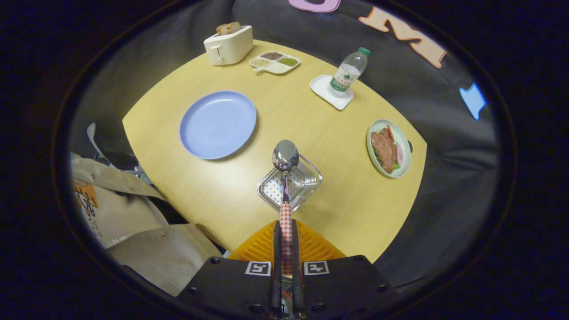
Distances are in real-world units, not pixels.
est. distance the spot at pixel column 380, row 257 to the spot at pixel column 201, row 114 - 0.842 meters
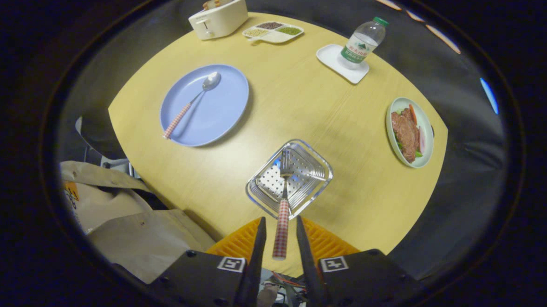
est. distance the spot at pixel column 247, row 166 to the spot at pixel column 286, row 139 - 0.097 meters
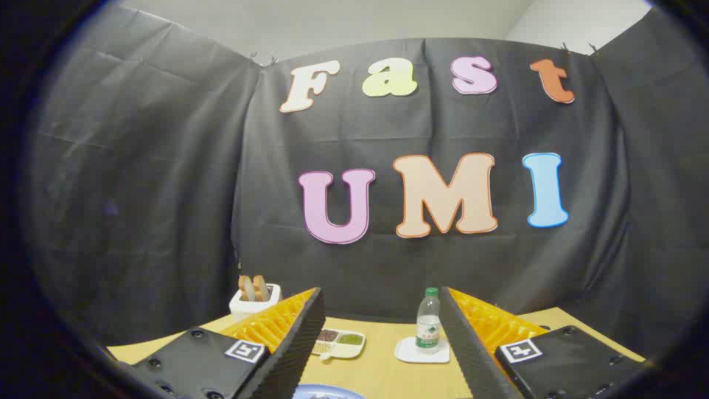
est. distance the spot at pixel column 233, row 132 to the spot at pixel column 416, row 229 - 1.016 meters
